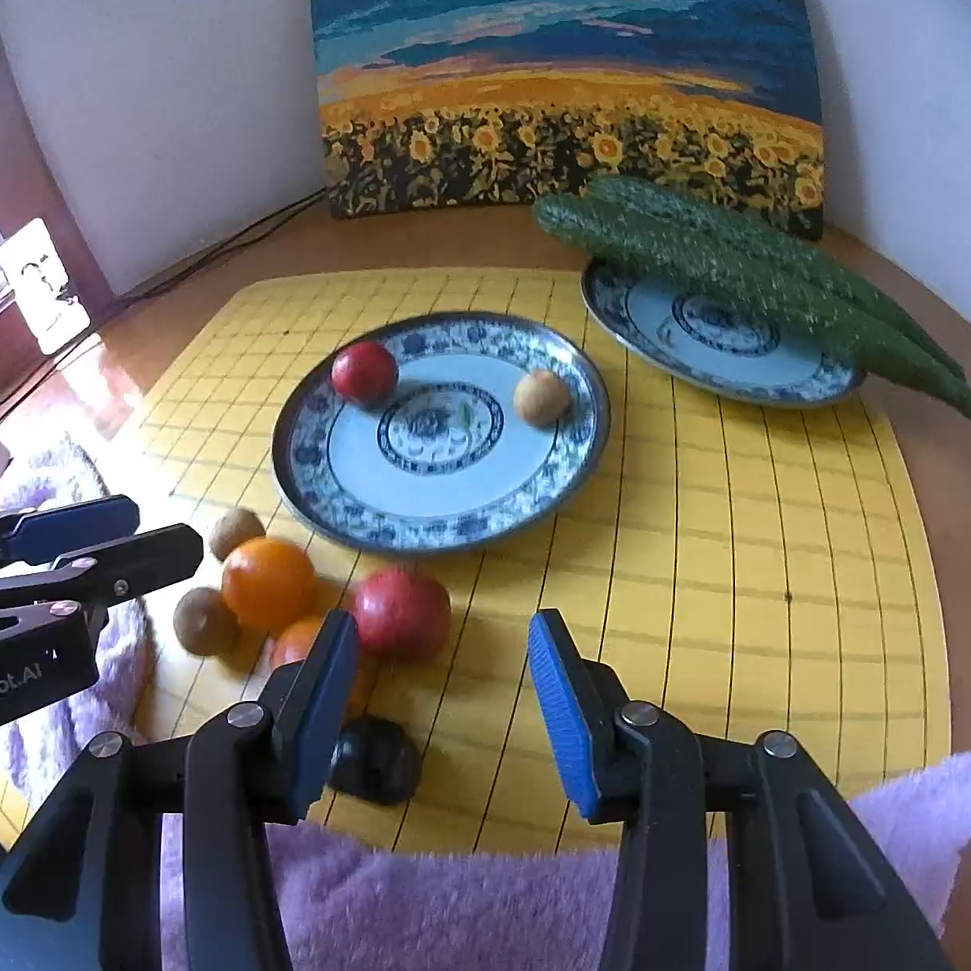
- which is deeper the fruit plate at [443, 467] or the sunflower painting at [465, 86]
- Between the fruit plate at [443, 467] and the sunflower painting at [465, 86], the one lying at greater depth is the sunflower painting.
- what's the real distance the red fruit at [364, 371] to the fruit plate at [443, 467]
Use mm.
- A string stretched from the red fruit at [364, 371] to the fruit plate at [443, 467] would measure 58 millimetres.
- Find the depth of the red fruit at [364, 371]. Use mm.
- The camera sees the red fruit at [364, 371] at a depth of 211 millimetres.
- What's the fruit plate at [443, 467]'s width, in mm?
- The span of the fruit plate at [443, 467] from edge to edge is 145 millimetres.
- the red fruit at [364, 371], width
Use mm.
- The span of the red fruit at [364, 371] from edge to edge is 30 millimetres.
